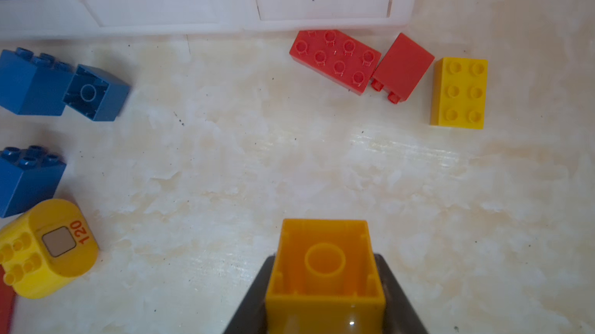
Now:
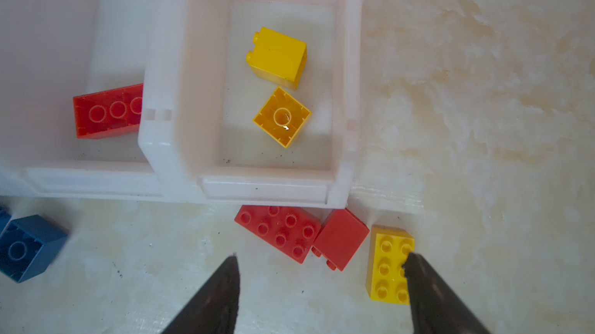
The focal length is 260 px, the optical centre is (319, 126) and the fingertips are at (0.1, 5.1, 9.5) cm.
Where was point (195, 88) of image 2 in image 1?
out of view
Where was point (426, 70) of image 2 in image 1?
out of view
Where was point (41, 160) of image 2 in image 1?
out of view
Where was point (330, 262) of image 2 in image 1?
[393, 93]
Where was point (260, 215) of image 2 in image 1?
[316, 43]
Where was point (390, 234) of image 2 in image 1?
[459, 57]
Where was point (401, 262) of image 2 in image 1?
[473, 83]
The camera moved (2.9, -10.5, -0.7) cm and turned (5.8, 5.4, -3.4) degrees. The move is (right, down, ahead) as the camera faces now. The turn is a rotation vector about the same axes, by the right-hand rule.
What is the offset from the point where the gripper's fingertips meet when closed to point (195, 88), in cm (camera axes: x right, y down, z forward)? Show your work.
Same point in image 1: out of view, so can't triangulate
Depth: about 17.7 cm
Right of the camera: about -8.5 cm
Down from the camera: about -2.4 cm
Offset = (right, down, depth) - fingertips = (-8.5, -2.4, 17.7) - (0.1, 5.1, 9.5) = (-8.6, -7.5, 8.2) cm
Between the fingers? no
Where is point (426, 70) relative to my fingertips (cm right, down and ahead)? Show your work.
Same point in image 1: out of view, so can't triangulate
Depth: about 24.7 cm
Right of the camera: about 10.1 cm
Down from the camera: about -4.9 cm
Offset = (right, down, depth) - fingertips = (10.1, -4.9, 24.7) - (0.1, 5.1, 9.5) = (10.0, -10.0, 15.2) cm
Between the fingers? no
